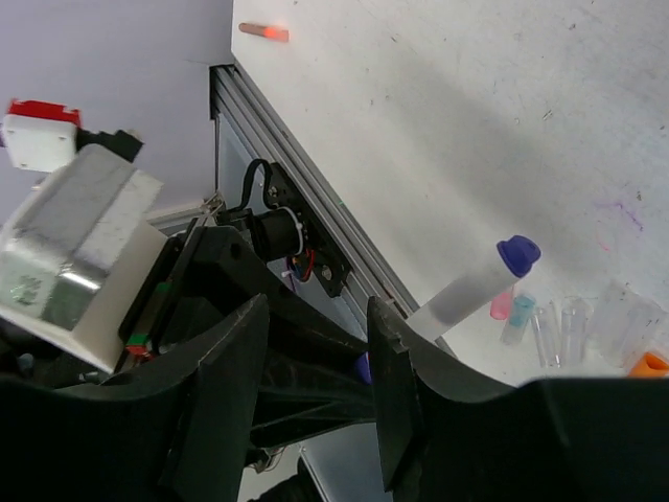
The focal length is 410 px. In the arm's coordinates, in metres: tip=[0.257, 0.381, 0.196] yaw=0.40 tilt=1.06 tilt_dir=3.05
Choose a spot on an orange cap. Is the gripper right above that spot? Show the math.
Orange cap: at (651, 366)
Spot straight below the gripper: (583, 215)
Error right in the image: about 0.059 m
Error up in the image: about -0.066 m
Image right, in the arm's axes = (cos(yaw), sin(yaw)) = (cos(0.40), sin(0.40)) = (0.921, 0.389)
Image up, in the arm's axes = (-sin(yaw), cos(yaw)) = (-0.389, 0.921)
Move = error right * image right + error up * image up = 0.059 * (0.921, 0.389) + (-0.066) * (-0.389, 0.921) = (0.080, -0.038) m
Target = tip + move = (0.257, 0.381) + (0.080, -0.038) = (0.337, 0.343) m
Length of the move = sqrt(0.080^2 + (-0.038)^2) = 0.089 m
Lined up (within 0.02 m)? 0.089 >= 0.02, so no
